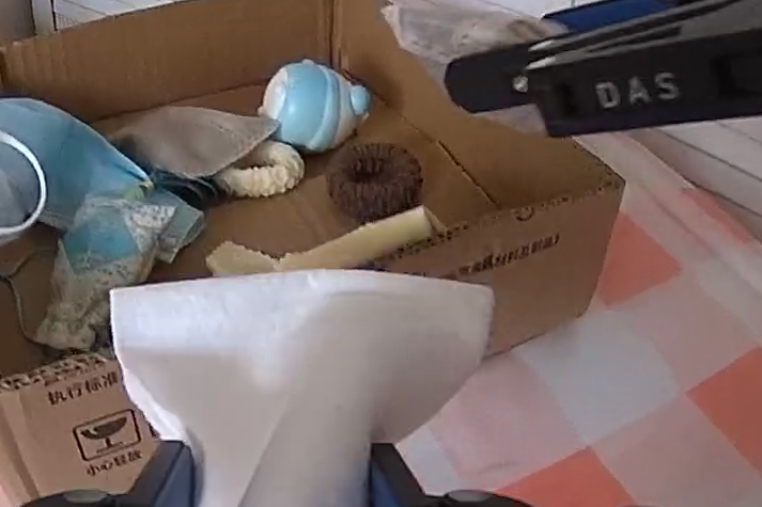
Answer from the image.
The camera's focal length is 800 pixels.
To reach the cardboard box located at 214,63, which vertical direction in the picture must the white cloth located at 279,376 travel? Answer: Up.
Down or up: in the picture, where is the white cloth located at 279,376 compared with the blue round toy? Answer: Down.
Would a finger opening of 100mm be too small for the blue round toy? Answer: No.
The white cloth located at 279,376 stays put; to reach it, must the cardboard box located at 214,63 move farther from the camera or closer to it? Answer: Closer.
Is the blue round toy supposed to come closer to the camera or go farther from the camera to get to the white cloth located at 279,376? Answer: Closer.
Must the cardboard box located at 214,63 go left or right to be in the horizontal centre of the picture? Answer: Right.
